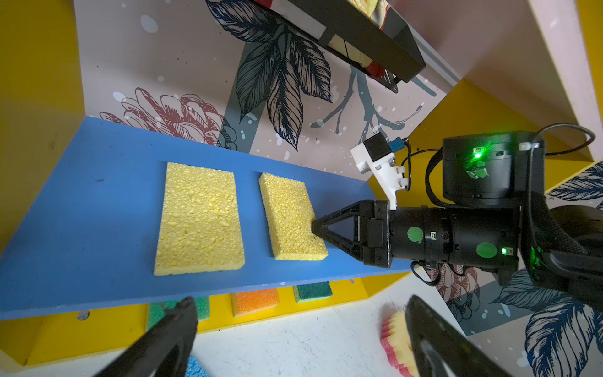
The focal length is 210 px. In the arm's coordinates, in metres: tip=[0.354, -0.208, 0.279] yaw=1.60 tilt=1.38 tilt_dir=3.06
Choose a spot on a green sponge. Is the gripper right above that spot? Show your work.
Green sponge: pixel (308, 292)
Going straight down, the gripper lands at: (220, 374)
Offset right in the picture ≈ 0.149 m
Offset up in the picture ≈ 0.137 m
Picture right, in the arm's axes = (cos(yaw), sin(yaw)) = (cos(1.60), sin(1.60)) = (-0.029, 1.000)
Picture up, in the arm's axes = (-sin(yaw), cos(yaw)) = (-1.000, -0.029)
Move = offset right × picture right + offset up × picture up = 0.149 × (-0.029, 1.000) + 0.137 × (-1.000, -0.029) = (-0.141, 0.145) m
Goal = tip + move = (0.354, -0.208) + (-0.141, 0.145) = (0.213, -0.063) m
Length of the move = √((-0.141)² + 0.145²) = 0.202 m
Lined up (within 0.02 m)? 0.202 ≥ 0.02, so no
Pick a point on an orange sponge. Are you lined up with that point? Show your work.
Orange sponge: pixel (254, 301)
Going straight down, the gripper lands at: (220, 374)
Offset right in the picture ≈ 0.053 m
Offset up in the picture ≈ 0.102 m
Picture right, in the arm's axes = (cos(yaw), sin(yaw)) = (cos(1.60), sin(1.60)) = (-0.029, 1.000)
Picture up, in the arm's axes = (-sin(yaw), cos(yaw)) = (-1.000, -0.029)
Move = offset right × picture right + offset up × picture up = 0.053 × (-0.029, 1.000) + 0.102 × (-1.000, -0.029) = (-0.104, 0.050) m
Goal = tip + move = (0.354, -0.208) + (-0.104, 0.050) = (0.250, -0.158) m
Length of the move = √((-0.104)² + 0.050²) = 0.115 m
Lined up (within 0.02 m)? 0.115 ≥ 0.02, so no
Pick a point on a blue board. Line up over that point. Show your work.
Blue board: pixel (78, 257)
Going straight down, the gripper lands at: (220, 374)
Offset right in the picture ≈ -0.126 m
Offset up in the picture ≈ 0.057 m
Picture right, in the arm's axes = (cos(yaw), sin(yaw)) = (cos(1.60), sin(1.60)) = (-0.029, 1.000)
Picture up, in the arm's axes = (-sin(yaw), cos(yaw)) = (-1.000, -0.029)
Move = offset right × picture right + offset up × picture up = -0.126 × (-0.029, 1.000) + 0.057 × (-1.000, -0.029) = (-0.053, -0.128) m
Goal = tip + move = (0.354, -0.208) + (-0.053, -0.128) = (0.301, -0.336) m
Length of the move = √((-0.053)² + (-0.128)²) = 0.139 m
Lined up before moving (within 0.02 m)? 0.139 ≥ 0.02, so no
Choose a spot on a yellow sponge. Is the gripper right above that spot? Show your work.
Yellow sponge: pixel (199, 245)
Going straight down, the gripper lands at: (220, 374)
Offset right in the picture ≈ -0.048 m
Offset up in the picture ≈ 0.082 m
Picture right, in the arm's axes = (cos(yaw), sin(yaw)) = (cos(1.60), sin(1.60)) = (-0.029, 1.000)
Picture up, in the arm's axes = (-sin(yaw), cos(yaw)) = (-1.000, -0.029)
Move = offset right × picture right + offset up × picture up = -0.048 × (-0.029, 1.000) + 0.082 × (-1.000, -0.029) = (-0.081, -0.050) m
Goal = tip + move = (0.354, -0.208) + (-0.081, -0.050) = (0.273, -0.258) m
Length of the move = √((-0.081)² + (-0.050)²) = 0.095 m
Lined up (within 0.02 m)? 0.095 ≥ 0.02, so no
